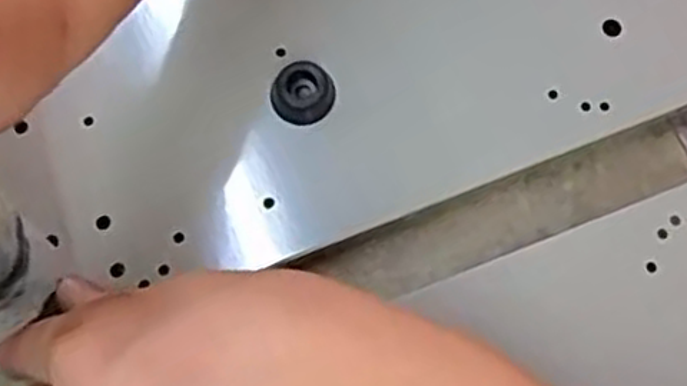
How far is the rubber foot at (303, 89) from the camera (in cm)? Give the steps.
Edges: (270, 93), (336, 93)
Physical span ~ 2.6 cm
Apparent span = 336 - 270 = 66 px
Focal length ~ 920 px
Depth = focal length * physical span / apparent span = 920 * 2.6 / 66 = 36.2 cm
